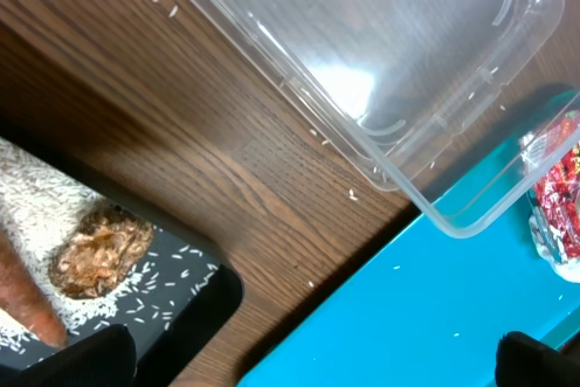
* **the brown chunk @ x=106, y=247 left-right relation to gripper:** left
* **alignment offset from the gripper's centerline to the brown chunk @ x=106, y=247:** left: 12.0cm, down: 4.2cm
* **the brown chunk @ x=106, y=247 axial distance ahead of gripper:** 11.5cm
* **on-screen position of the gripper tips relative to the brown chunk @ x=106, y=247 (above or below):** below
